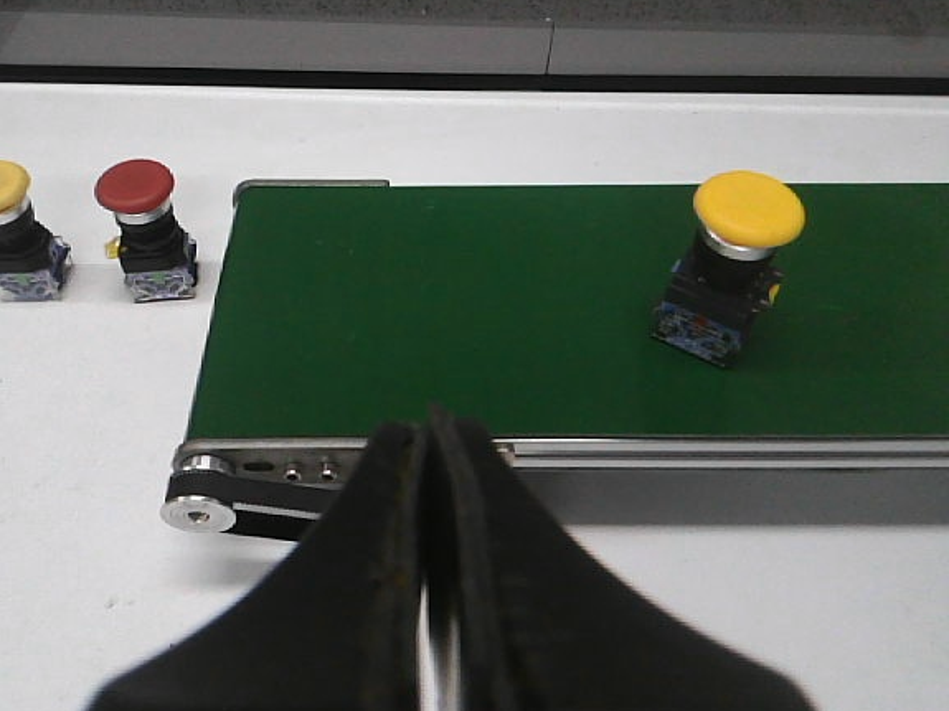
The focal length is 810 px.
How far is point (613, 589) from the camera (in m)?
0.069
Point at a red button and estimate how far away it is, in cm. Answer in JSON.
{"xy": [136, 185], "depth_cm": 40.7}
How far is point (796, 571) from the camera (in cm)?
35.4
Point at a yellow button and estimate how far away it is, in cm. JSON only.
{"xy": [748, 208], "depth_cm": 30.8}
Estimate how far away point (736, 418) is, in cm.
32.3
